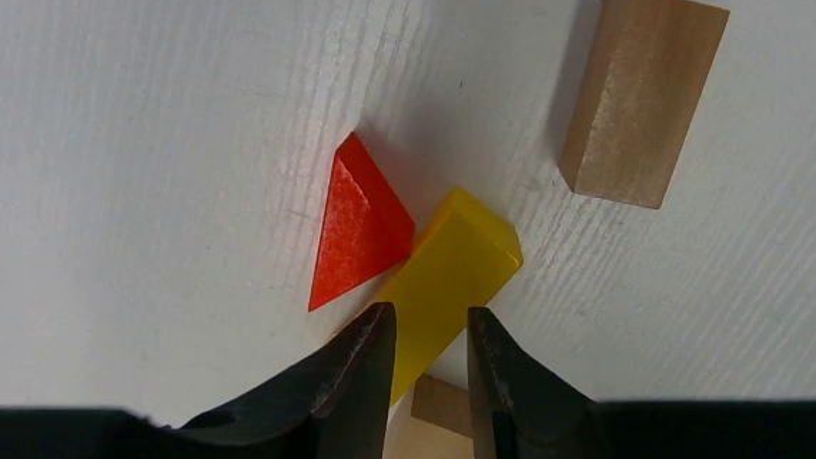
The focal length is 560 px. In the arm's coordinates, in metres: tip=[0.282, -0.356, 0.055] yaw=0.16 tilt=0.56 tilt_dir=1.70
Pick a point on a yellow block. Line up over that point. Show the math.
Yellow block: at (454, 260)
Where the gripper would land: (430, 311)
Error right in the picture ~ 0.006 m
Error up in the picture ~ 0.015 m
Picture right, in the arm's axes = (cos(yaw), sin(yaw)) = (cos(0.16), sin(0.16)) = (0.987, 0.159)
Picture up, in the arm's axes = (-sin(yaw), cos(yaw)) = (-0.159, 0.987)
Move = error right * picture right + error up * picture up = 0.006 * (0.987, 0.159) + 0.015 * (-0.159, 0.987) = (0.004, 0.016) m
New position = tip + move = (0.282, -0.356) + (0.004, 0.016) = (0.286, -0.340) m
Distance to move = sqrt(0.004**2 + 0.016**2) = 0.016 m
Lined up before the move (within 0.02 m)? 0.016 < 0.02, so yes
